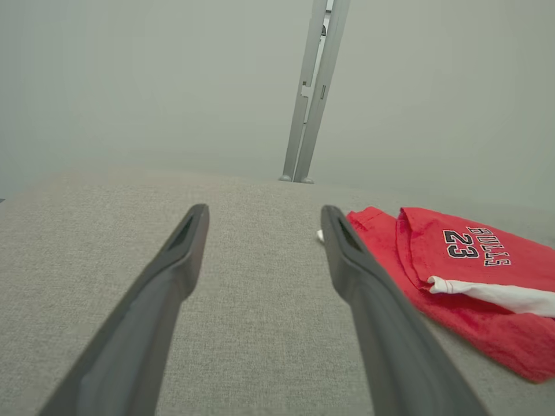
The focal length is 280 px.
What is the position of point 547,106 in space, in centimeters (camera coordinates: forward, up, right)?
(79.0, 28.1, 74.5)

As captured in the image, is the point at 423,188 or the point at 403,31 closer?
the point at 403,31

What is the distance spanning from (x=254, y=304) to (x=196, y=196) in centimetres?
19.9

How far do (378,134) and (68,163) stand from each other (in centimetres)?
87.5

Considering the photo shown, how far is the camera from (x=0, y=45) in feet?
1.91

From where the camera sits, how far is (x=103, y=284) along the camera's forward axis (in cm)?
24.8

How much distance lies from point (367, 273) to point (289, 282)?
21.5 cm

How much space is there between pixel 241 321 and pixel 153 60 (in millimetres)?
664

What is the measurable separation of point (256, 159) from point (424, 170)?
1.641 ft

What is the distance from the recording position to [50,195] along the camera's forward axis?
1.183ft

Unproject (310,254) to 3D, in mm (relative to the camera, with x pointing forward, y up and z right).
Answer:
(329, -53, 37)

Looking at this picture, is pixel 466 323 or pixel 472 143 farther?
pixel 472 143

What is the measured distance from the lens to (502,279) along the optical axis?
11.42 inches

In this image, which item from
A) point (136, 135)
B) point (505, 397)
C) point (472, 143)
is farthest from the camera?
point (472, 143)

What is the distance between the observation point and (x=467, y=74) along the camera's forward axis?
731 mm

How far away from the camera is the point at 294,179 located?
851 millimetres

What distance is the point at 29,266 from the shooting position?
0.25 meters

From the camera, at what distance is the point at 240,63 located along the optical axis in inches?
26.46

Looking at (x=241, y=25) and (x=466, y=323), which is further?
(x=241, y=25)

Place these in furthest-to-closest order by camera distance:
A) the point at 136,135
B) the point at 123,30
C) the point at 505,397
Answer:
the point at 136,135
the point at 123,30
the point at 505,397

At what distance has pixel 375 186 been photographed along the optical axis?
34.61 inches

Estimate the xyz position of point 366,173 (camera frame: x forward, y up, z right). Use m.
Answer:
(0.855, 0.103, 0.261)

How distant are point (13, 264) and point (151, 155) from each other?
56.4cm
